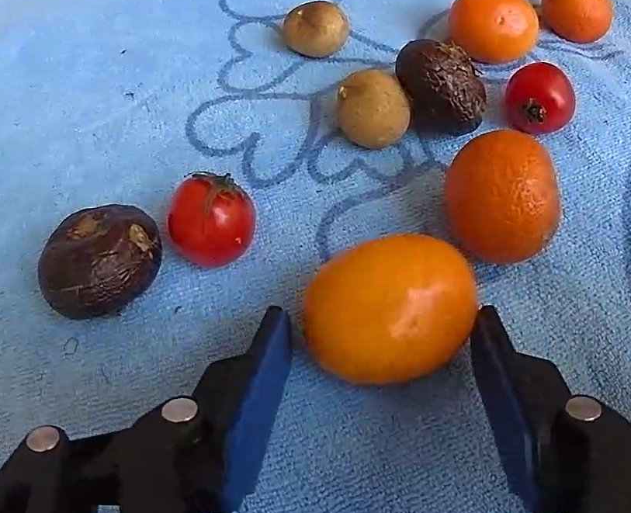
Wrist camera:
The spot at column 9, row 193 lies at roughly 16.5 centimetres from the camera.
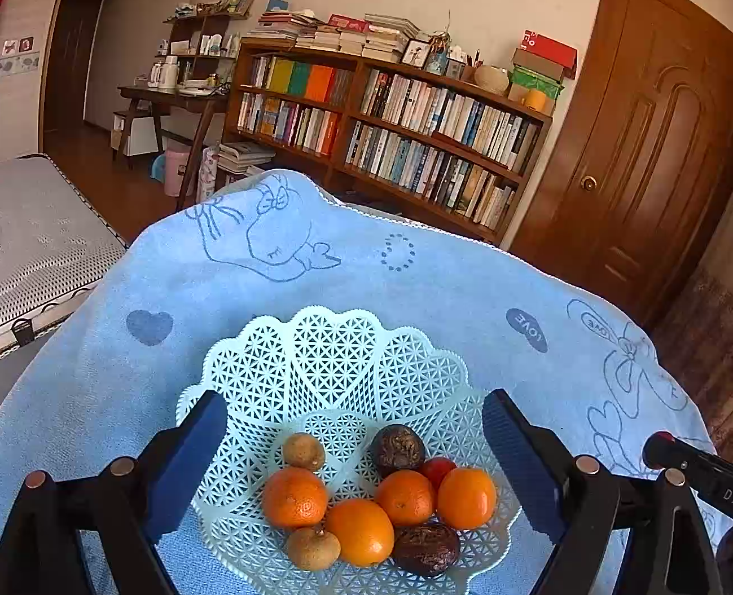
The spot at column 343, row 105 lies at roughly 143.6 centimetres from the camera.
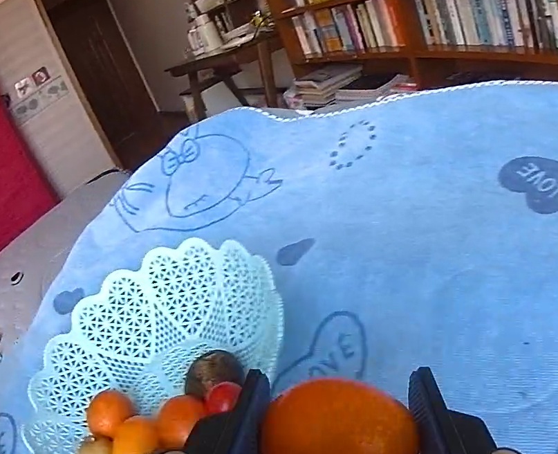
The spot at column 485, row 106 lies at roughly 40.4 centimetres from the camera.
